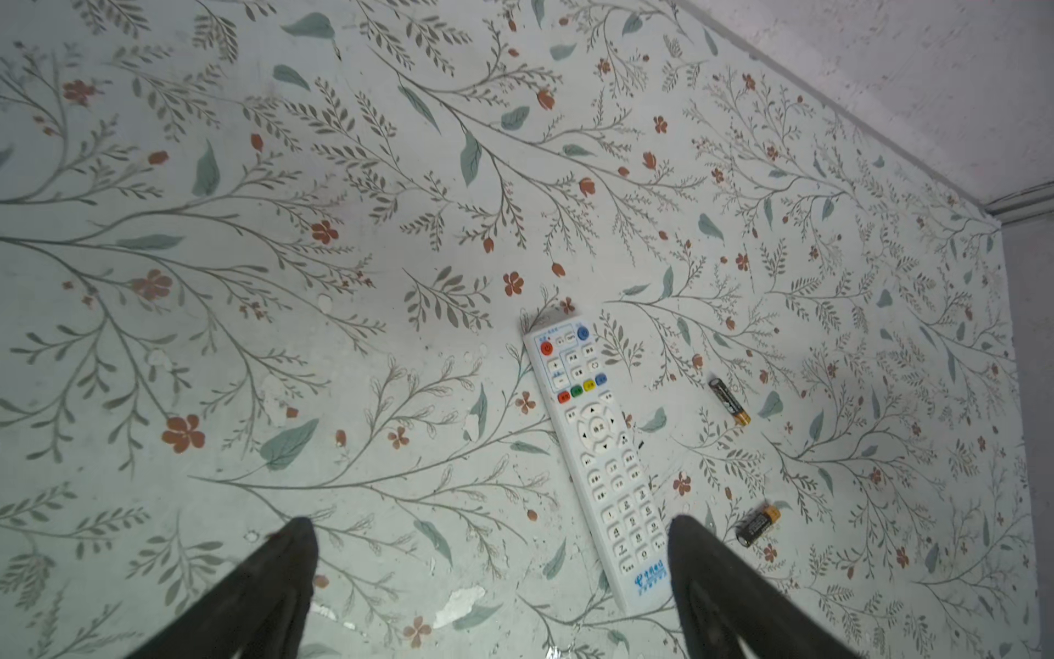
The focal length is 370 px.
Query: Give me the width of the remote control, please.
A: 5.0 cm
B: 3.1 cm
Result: A: 5.0 cm
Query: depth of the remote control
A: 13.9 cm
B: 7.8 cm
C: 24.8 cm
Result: C: 24.8 cm
